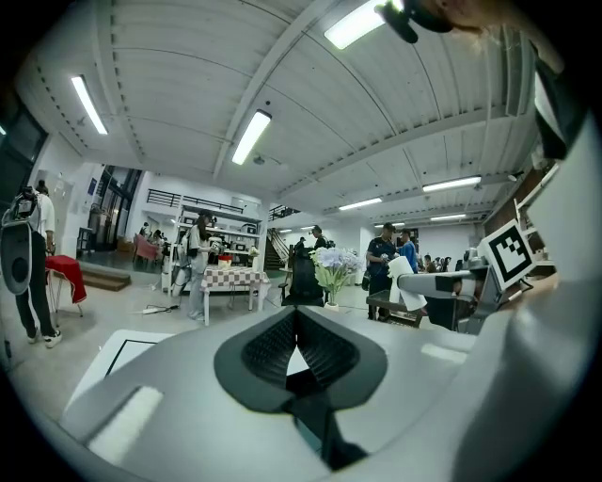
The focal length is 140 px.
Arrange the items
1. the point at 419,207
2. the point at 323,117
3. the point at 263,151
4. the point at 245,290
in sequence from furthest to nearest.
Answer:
the point at 419,207, the point at 245,290, the point at 263,151, the point at 323,117

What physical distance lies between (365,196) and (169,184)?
6794mm

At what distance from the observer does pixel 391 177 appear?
2.746 m

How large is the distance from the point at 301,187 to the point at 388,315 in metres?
3.187

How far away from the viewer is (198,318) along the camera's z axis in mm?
1574

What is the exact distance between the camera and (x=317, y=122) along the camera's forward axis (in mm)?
1707

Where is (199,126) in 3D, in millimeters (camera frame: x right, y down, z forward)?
(-1581, -1810, 1649)

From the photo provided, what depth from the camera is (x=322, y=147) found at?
221.1 cm

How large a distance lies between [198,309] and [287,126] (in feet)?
9.618

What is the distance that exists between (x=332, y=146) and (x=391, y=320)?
2769mm

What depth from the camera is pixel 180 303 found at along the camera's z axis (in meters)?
1.865

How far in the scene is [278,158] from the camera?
2620 mm

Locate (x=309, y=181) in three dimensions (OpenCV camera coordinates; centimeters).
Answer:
(28.4, -136.7, 322.0)

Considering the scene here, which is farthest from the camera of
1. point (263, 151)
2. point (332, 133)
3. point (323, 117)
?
point (263, 151)

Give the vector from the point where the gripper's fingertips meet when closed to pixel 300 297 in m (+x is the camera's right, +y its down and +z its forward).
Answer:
(0.028, 0.770, 1.798)

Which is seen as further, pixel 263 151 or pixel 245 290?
pixel 245 290

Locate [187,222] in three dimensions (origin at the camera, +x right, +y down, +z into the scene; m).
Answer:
(-2.323, -0.337, 2.538)

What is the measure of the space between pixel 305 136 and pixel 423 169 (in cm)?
252.5

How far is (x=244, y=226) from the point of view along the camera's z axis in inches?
129.11

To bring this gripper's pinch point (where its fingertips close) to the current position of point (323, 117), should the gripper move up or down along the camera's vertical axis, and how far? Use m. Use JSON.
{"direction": "up", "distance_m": 1.745}

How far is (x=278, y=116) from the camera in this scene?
1620mm

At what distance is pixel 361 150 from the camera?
2122mm

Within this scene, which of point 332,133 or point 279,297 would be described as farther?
point 279,297

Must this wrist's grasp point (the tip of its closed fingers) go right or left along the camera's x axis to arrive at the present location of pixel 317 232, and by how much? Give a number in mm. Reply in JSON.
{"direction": "right", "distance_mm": 370}

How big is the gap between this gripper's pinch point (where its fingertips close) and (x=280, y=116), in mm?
2353

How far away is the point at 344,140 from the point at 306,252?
1.925 metres
